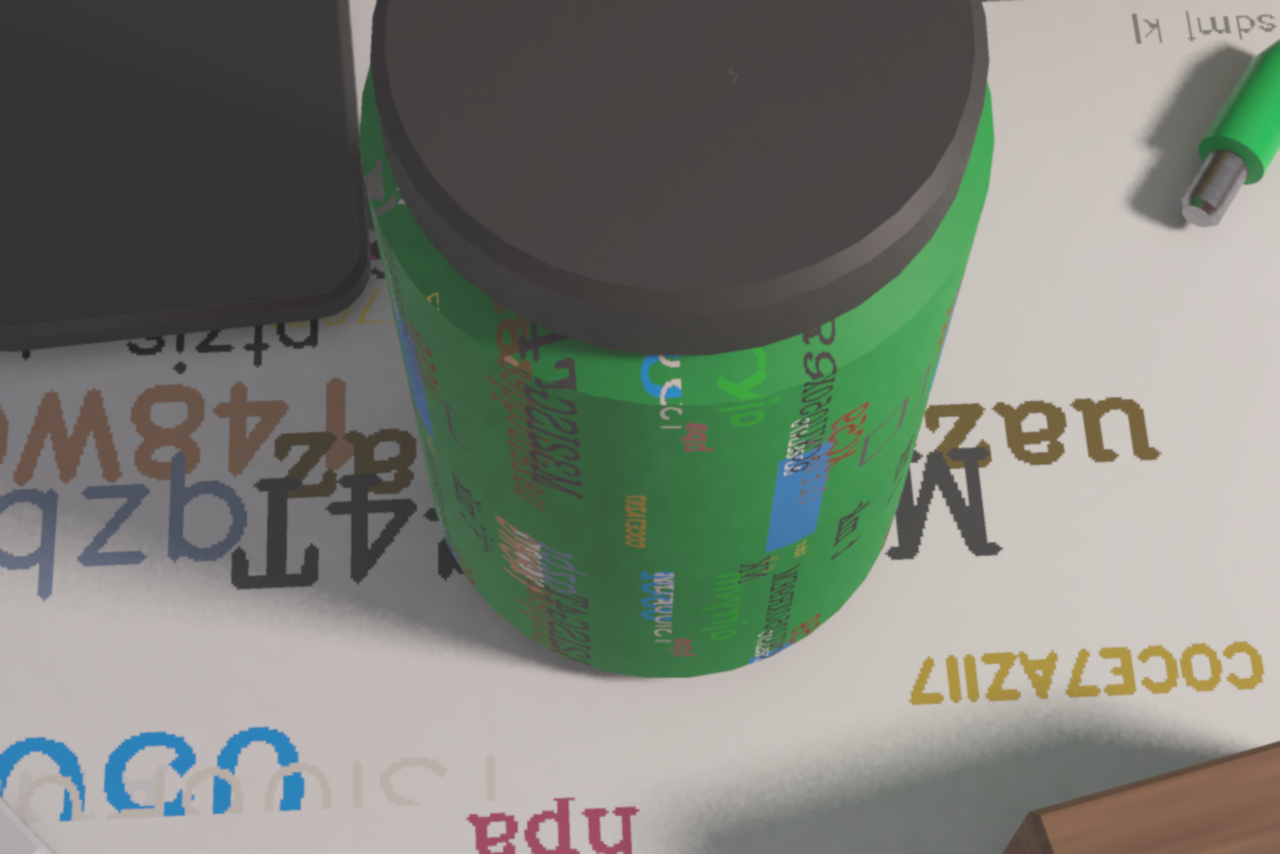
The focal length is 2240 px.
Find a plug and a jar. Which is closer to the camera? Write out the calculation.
Plug: at (1237, 142), depth: about 40.7 cm
Jar: at (673, 297), depth: about 25.7 cm
Depths: 25.7 < 40.7
Closer to the camera: jar
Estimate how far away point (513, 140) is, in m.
0.27
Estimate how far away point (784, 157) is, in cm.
26.4
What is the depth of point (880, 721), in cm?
37.5
